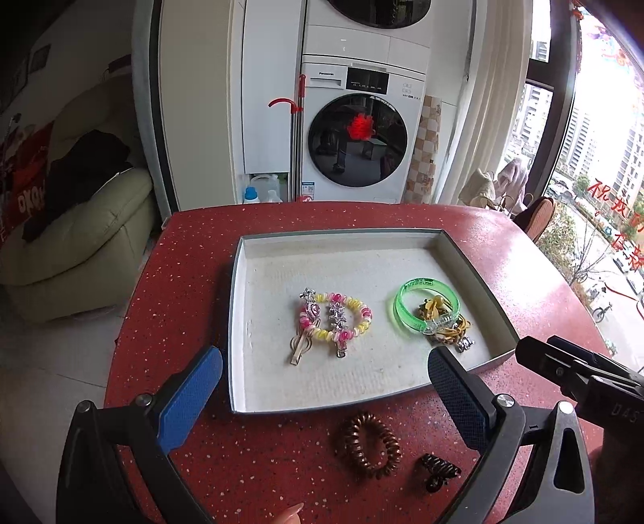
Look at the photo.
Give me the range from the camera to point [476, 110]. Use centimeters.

About 82.7 centimeters from the camera.

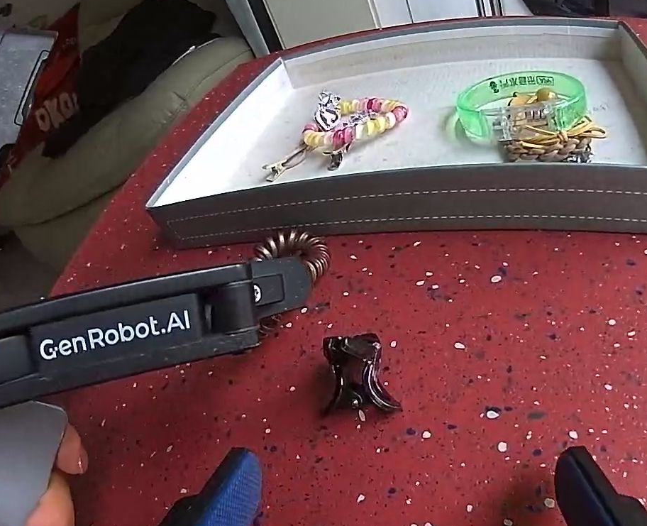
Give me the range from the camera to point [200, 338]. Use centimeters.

About 9.7 centimeters from the camera.

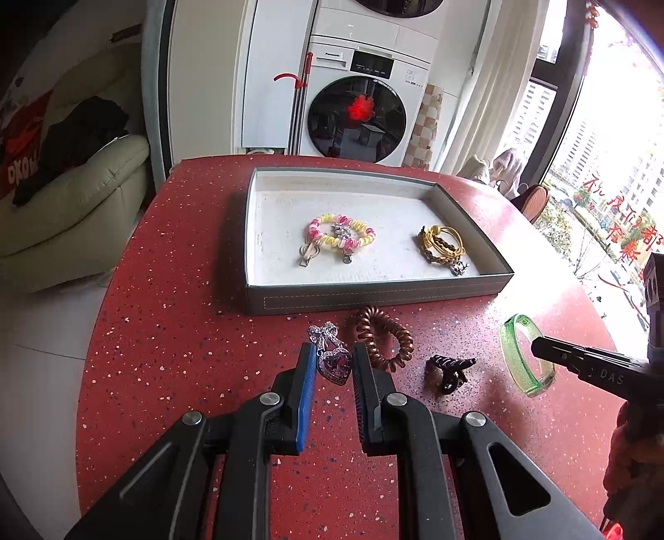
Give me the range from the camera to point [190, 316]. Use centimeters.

About 19.0 centimeters from the camera.

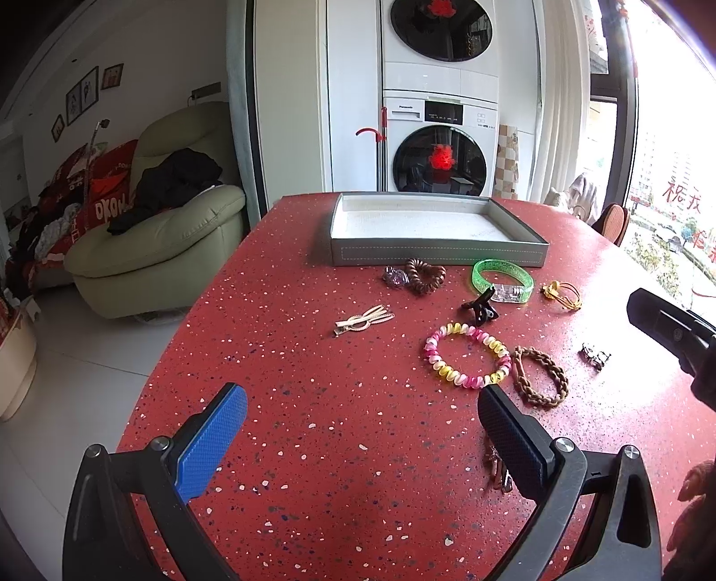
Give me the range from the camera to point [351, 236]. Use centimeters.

About 39.1 centimeters from the camera.

